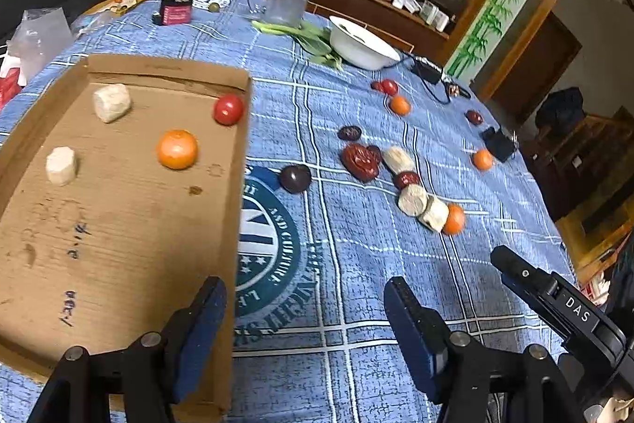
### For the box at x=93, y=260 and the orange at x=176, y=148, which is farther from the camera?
the orange

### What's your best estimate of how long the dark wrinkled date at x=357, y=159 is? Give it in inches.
1.7 in

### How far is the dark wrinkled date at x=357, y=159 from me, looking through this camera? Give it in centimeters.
28.1 cm

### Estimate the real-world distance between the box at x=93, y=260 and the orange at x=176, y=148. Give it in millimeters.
105 mm

